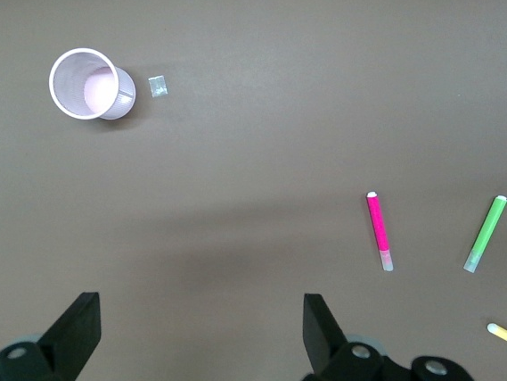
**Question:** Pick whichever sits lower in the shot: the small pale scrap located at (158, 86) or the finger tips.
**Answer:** The finger tips.

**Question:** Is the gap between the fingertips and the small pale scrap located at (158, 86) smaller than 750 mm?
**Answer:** Yep.

